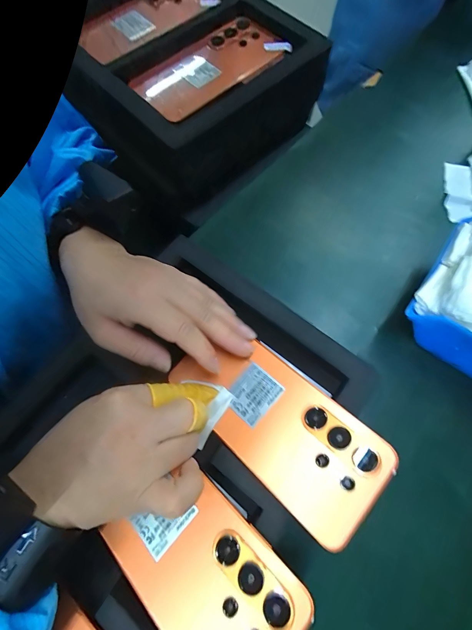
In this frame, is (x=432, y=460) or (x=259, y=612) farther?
(x=432, y=460)

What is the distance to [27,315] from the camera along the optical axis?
9.05 inches

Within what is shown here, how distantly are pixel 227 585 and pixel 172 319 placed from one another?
0.565ft

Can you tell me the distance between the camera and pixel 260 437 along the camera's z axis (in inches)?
8.43

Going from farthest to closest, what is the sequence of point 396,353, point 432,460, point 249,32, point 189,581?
point 249,32 → point 396,353 → point 432,460 → point 189,581

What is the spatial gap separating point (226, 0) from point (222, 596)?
586 mm

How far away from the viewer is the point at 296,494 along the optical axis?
194 mm

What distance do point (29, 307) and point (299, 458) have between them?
0.773 feet

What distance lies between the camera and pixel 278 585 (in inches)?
6.86

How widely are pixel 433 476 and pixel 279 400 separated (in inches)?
5.65

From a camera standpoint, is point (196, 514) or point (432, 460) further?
point (432, 460)

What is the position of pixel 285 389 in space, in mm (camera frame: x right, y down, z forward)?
(39, 59, 226)

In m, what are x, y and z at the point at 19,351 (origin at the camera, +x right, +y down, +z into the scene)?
(-0.177, 0.030, 0.235)

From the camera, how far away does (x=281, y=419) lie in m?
0.218

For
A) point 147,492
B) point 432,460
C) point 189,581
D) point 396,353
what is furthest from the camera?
point 396,353

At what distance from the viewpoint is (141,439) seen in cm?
16.5

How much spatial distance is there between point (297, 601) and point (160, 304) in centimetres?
20.2

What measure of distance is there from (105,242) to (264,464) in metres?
0.217

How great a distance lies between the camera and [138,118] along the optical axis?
0.891 feet

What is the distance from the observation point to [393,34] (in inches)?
23.79

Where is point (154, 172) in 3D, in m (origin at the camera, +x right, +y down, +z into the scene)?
(-0.089, -0.156, 0.316)

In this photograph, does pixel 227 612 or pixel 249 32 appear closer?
pixel 227 612

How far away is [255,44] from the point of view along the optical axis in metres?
0.325
